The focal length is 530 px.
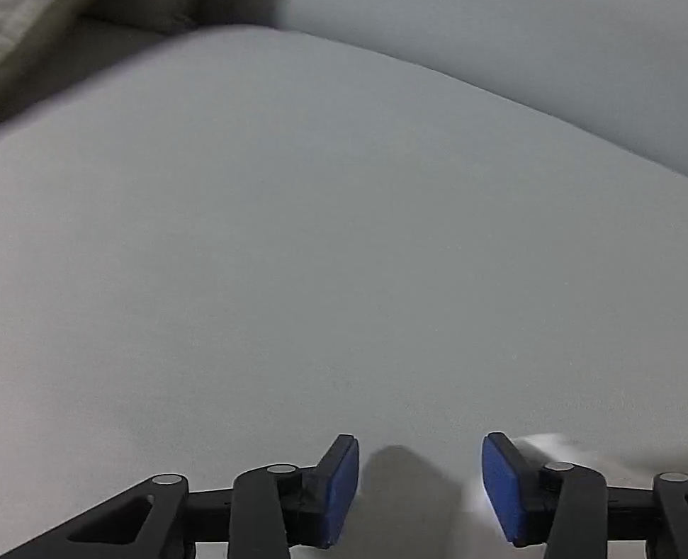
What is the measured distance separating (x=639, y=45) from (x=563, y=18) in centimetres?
5.8

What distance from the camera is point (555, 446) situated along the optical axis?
0.164 meters

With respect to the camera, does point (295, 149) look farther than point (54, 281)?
Yes

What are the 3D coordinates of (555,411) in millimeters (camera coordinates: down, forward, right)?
(47, 174, 75)

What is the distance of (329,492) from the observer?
99 millimetres

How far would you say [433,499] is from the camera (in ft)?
0.500

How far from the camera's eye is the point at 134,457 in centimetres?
15.9

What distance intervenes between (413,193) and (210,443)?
0.513ft

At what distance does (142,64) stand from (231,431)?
330mm

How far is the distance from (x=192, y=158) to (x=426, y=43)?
0.214 metres

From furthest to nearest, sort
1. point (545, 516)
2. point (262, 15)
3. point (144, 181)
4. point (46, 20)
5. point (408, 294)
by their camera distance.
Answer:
point (262, 15) → point (46, 20) → point (144, 181) → point (408, 294) → point (545, 516)

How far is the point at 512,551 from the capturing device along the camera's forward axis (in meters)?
0.136

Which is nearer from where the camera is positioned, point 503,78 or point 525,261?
point 525,261

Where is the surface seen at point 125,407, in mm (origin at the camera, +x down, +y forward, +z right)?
(43, 172, -79)

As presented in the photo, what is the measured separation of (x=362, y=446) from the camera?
6.52 inches

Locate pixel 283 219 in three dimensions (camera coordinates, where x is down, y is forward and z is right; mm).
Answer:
(-28, 244, -29)

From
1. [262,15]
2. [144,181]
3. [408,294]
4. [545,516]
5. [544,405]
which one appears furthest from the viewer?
[262,15]

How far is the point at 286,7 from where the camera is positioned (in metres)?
0.437

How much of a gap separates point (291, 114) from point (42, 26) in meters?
0.264

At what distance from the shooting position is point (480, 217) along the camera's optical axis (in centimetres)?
24.7

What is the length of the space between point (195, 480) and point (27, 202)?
0.196 metres

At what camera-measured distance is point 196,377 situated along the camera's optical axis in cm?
18.3

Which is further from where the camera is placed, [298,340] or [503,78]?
[503,78]
